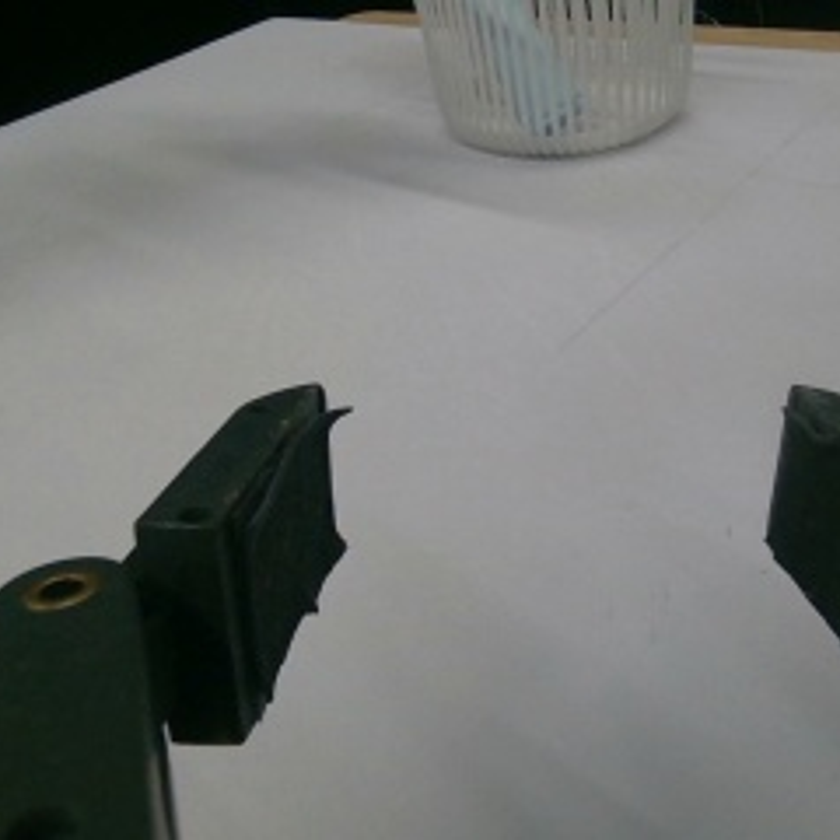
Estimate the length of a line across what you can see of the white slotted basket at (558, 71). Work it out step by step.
Real span ≈ 11.9 cm
Edges: (432, 78), (687, 78)
Span in pixels = 687 - 432 = 255 px
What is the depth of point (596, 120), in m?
0.333
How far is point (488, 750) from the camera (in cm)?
14.6
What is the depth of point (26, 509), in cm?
21.8
